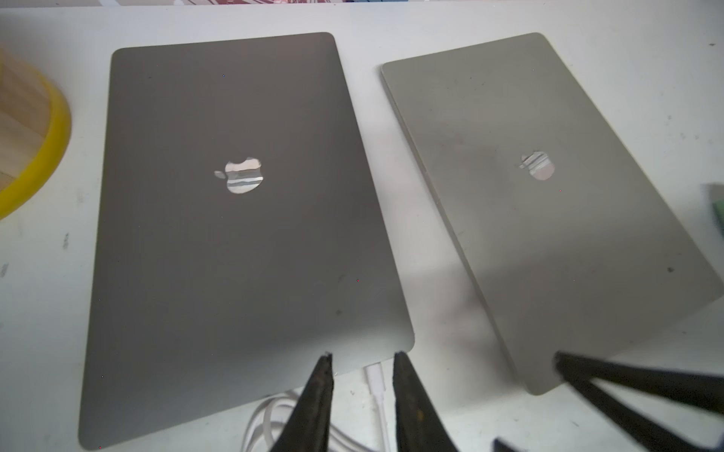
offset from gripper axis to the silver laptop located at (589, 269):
19.0 centimetres right, 4.0 centimetres down.
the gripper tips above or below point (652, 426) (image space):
Above.
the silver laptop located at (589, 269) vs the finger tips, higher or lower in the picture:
Higher.
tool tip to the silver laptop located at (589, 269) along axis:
10.8 centimetres.
